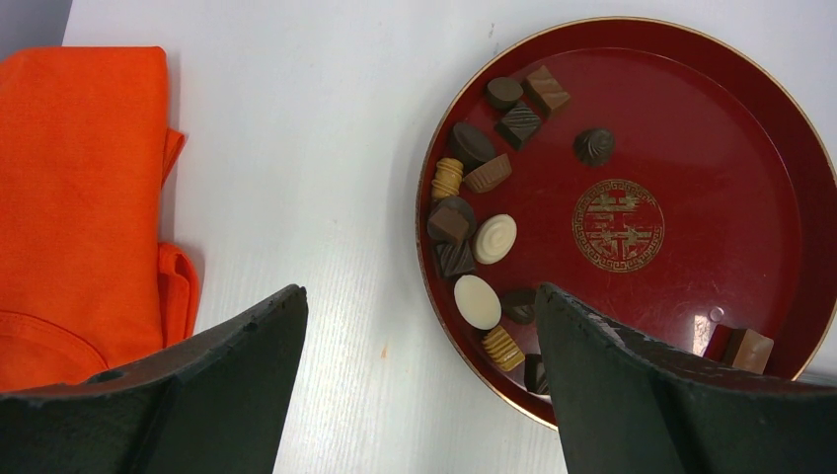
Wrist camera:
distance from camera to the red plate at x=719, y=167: 32.4 centimetres
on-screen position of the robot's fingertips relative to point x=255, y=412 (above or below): Above
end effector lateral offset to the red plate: Right 22.8 centimetres
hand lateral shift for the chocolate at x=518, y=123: Right 7.1 centimetres
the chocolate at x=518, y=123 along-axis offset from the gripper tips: 18.0 centimetres
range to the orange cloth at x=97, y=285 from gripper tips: 26.2 centimetres
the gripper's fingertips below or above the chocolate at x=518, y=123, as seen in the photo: Below
